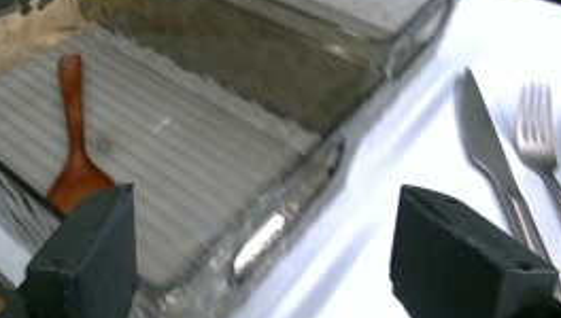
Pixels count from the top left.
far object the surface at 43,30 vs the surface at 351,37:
the surface at 43,30
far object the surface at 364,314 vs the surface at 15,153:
the surface at 15,153
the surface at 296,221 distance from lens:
22cm
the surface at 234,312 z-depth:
21cm
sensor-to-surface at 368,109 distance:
23cm
